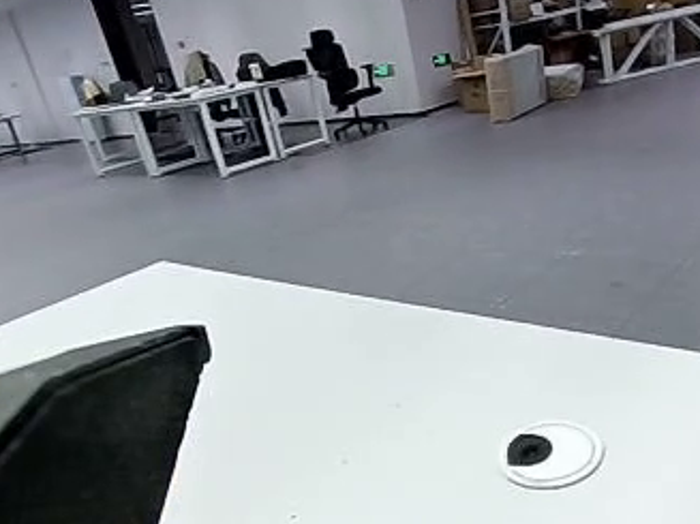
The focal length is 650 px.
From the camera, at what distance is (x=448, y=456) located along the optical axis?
0.375m

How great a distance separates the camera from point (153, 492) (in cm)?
8.8

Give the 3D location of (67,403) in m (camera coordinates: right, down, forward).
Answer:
(-0.029, 0.015, 0.071)

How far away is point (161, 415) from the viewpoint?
0.299ft

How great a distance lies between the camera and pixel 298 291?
713mm

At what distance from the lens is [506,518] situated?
1.036ft

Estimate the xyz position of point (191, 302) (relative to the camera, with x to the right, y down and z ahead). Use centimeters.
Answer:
(-17.7, 4.8, 77.3)

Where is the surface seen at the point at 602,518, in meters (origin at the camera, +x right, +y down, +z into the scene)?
(0.123, 0.126, 0.297)

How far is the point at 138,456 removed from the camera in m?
0.085

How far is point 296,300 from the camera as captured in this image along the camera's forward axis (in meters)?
0.688

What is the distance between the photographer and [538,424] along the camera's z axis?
0.379 meters

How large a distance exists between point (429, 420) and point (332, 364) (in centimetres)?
13.3

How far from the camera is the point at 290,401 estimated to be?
0.492m

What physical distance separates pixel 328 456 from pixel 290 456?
0.090 feet
